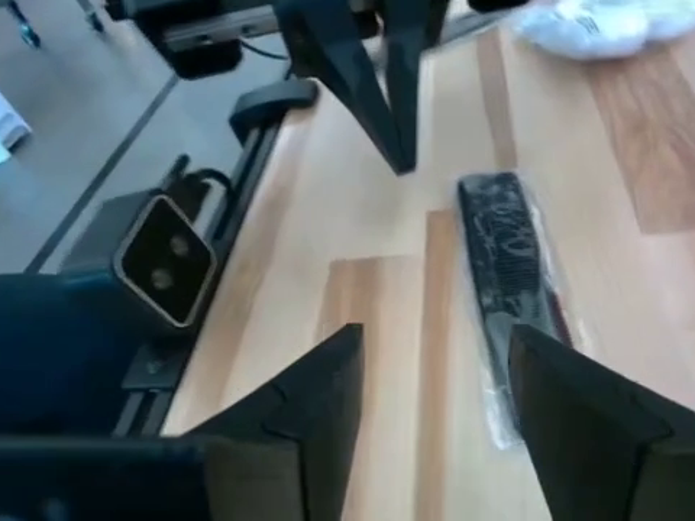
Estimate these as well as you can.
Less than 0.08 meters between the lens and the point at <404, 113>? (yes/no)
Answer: no
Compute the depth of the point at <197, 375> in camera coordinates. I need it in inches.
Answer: roughly 7.7 inches
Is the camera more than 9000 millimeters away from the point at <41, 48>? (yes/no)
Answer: no
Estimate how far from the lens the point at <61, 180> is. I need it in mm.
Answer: roughly 2181 millimeters
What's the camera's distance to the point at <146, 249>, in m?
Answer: roughly 0.185 meters
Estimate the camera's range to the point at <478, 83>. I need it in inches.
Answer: roughly 10.9 inches
